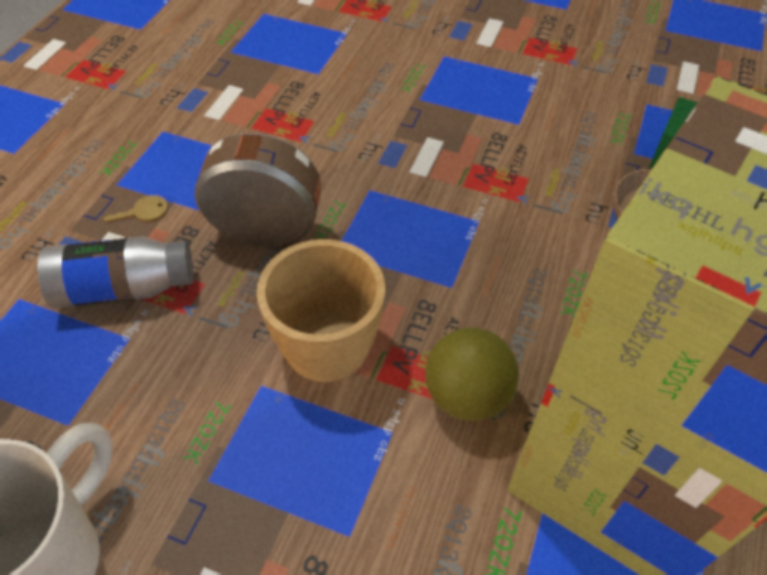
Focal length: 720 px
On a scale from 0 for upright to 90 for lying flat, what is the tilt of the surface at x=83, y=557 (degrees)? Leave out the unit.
5
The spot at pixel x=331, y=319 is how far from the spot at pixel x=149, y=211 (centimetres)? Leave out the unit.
18
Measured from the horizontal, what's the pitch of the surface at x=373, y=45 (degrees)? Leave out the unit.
0
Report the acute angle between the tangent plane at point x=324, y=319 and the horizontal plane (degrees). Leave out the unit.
1
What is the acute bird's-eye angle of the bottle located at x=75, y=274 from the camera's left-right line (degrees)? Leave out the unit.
9
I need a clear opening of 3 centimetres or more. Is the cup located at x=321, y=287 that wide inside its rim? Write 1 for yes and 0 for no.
1
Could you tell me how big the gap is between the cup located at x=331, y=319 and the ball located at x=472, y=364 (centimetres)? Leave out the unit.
4
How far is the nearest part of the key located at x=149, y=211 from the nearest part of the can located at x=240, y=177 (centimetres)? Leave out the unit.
5
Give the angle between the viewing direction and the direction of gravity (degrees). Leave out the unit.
37
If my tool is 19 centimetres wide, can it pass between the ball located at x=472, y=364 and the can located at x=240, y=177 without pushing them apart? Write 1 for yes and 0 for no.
0
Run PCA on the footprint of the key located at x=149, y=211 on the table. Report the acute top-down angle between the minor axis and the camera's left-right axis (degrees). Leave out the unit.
51
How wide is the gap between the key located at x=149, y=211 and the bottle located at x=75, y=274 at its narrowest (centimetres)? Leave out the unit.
4
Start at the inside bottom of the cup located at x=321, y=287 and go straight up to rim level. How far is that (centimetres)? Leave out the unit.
6
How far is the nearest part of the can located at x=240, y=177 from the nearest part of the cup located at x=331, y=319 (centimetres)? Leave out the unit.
4
